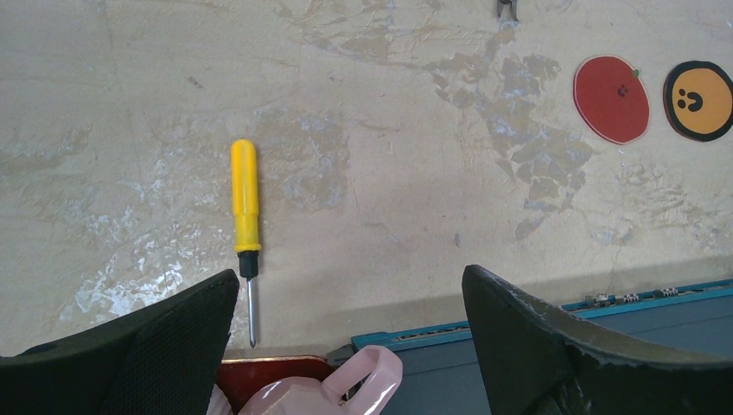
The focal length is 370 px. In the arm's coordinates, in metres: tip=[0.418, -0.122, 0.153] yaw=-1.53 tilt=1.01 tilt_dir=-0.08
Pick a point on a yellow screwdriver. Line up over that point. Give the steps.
Yellow screwdriver: pixel (245, 203)
Going straight down, the gripper lands at: (328, 274)
Error right in the image ≈ -0.061 m
Error up in the image ≈ 0.050 m
Image right, in the arm's axes = (cos(yaw), sin(yaw)) = (cos(-1.53), sin(-1.53)) = (0.041, -0.999)
Image up, in the arm's axes = (-sin(yaw), cos(yaw)) = (0.999, 0.041)
Move = error right · image right + error up · image up = -0.061 · (0.041, -0.999) + 0.050 · (0.999, 0.041) = (0.047, 0.063) m
Target = tip + move = (0.418, -0.122) + (0.047, 0.063) = (0.465, -0.059) m
Length of the move = √(0.047² + 0.063²) = 0.079 m
Lined up before moving (within 0.02 m)? 0.079 ≥ 0.02, so no
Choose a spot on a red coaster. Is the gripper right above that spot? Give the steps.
Red coaster: pixel (609, 92)
Going straight down, the gripper lands at: (328, 274)
Error right in the image ≈ 0.262 m
Error up in the image ≈ 0.169 m
Image right, in the arm's axes = (cos(yaw), sin(yaw)) = (cos(-1.53), sin(-1.53)) = (0.041, -0.999)
Image up, in the arm's axes = (-sin(yaw), cos(yaw)) = (0.999, 0.041)
Move = error right · image right + error up · image up = 0.262 · (0.041, -0.999) + 0.169 · (0.999, 0.041) = (0.180, -0.255) m
Target = tip + move = (0.418, -0.122) + (0.180, -0.255) = (0.598, -0.377) m
Length of the move = √(0.180² + (-0.255)²) = 0.312 m
Lined up (within 0.02 m)? 0.312 ≥ 0.02, so no
